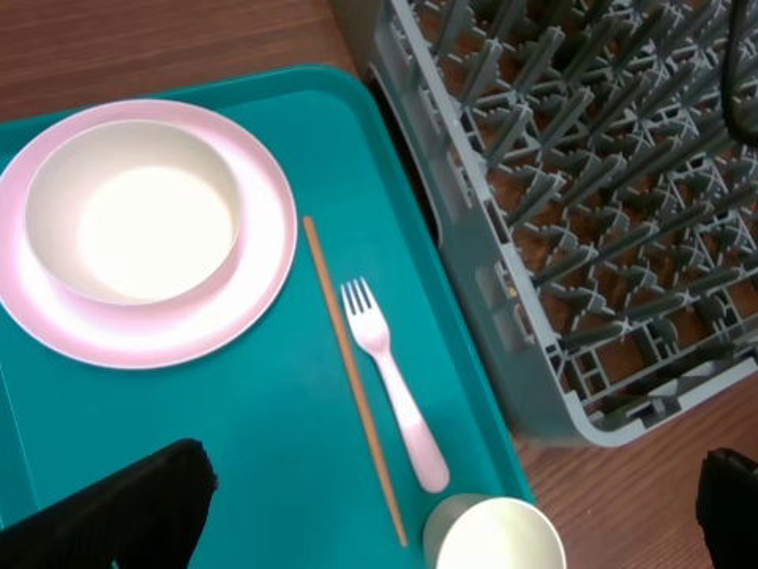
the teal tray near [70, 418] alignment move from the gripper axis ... Left by 0.242 meters; down by 0.142 meters
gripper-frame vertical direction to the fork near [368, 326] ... Down
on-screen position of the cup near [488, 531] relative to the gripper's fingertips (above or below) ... Below
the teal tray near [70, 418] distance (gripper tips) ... 0.332 meters
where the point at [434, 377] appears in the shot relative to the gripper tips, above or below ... Above
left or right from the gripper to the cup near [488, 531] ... Right
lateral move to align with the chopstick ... Left by 0.109 meters
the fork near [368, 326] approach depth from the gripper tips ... 0.248 meters
